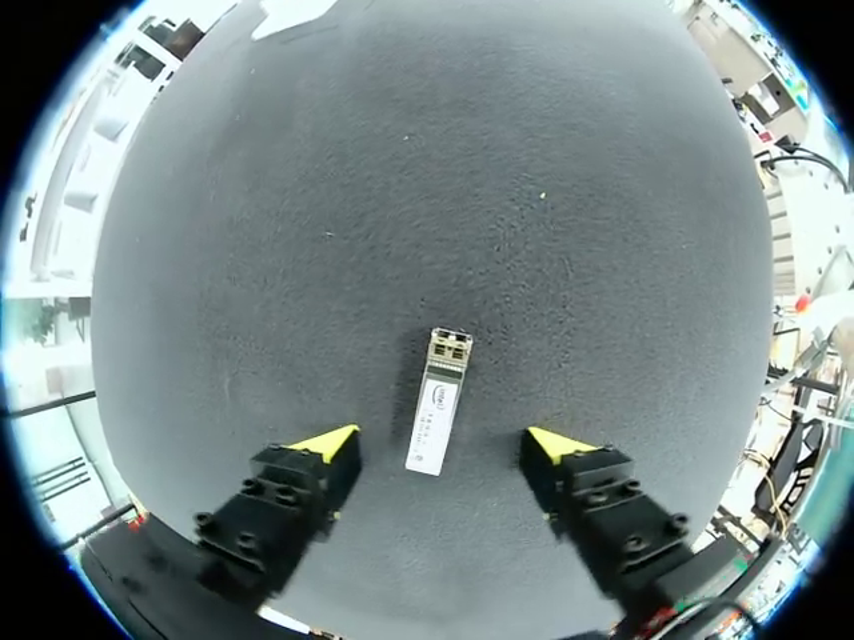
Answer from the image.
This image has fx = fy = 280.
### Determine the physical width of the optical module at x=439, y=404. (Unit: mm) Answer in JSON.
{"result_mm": 13}

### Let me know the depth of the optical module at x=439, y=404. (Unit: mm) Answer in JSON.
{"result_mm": 94}

